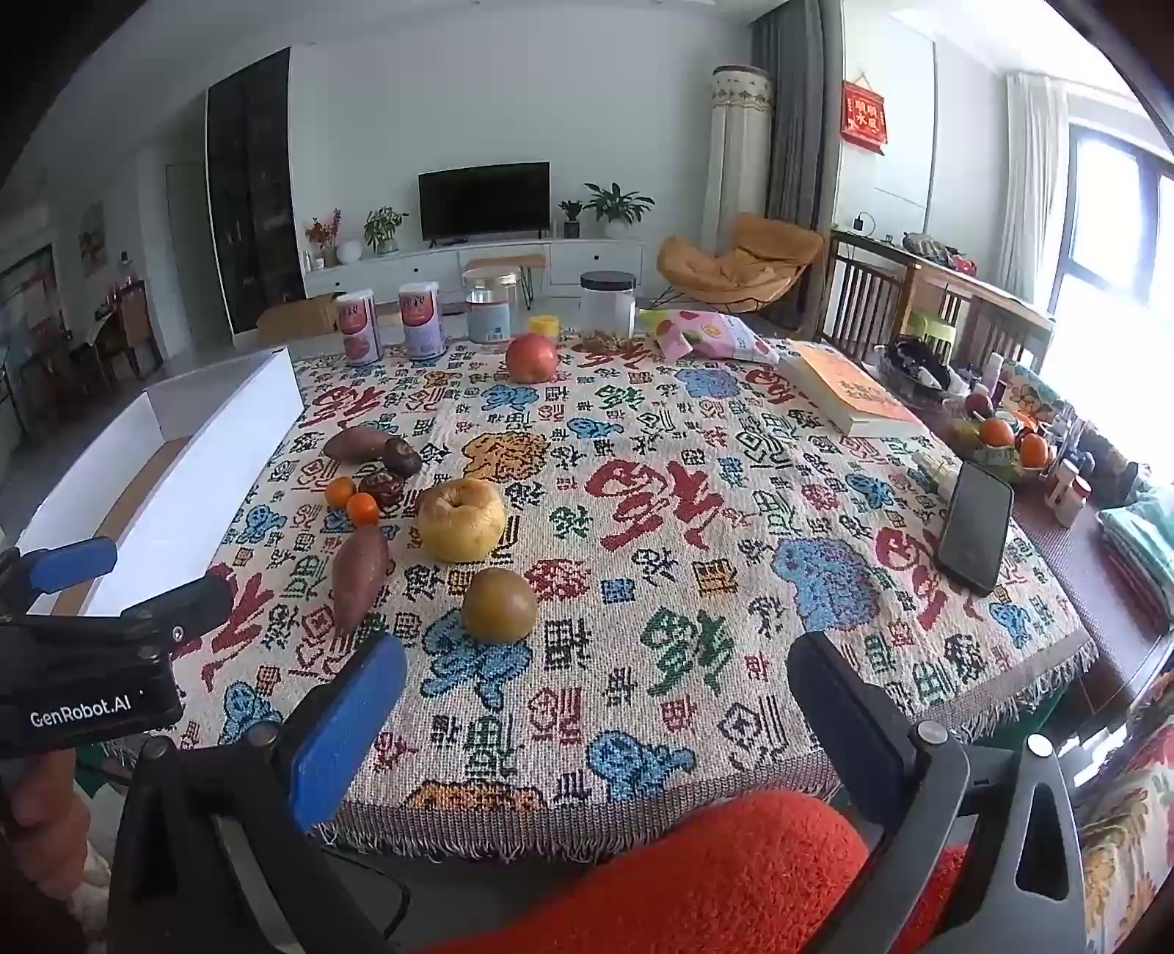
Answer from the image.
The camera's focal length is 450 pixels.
[request] If the camera faces along -z, as in OpenGL, which would have the smaller z coordinate, the book or the phone?
[reply] the book
[request] In the camera's image, would moving the phone straight to the right head it toward the round fruit at (499, 610)?
[reply] no
[request] For which would a laser rangefinder at the camera measure a shorter light flight time: the book or the round fruit at (499, 610)?
[reply] the round fruit
[request] A hand reaching in from which edge of the photo is less likely to knock the book, left or right?
[reply] left
[request] Looking at a see-through print of this image from the printed side, is the round fruit at (499, 610) to the right or left of the phone?
[reply] left
[request] Splitting the image down the middle and listing items per half, on which half's list, right or left, does the book appear?
[reply] right
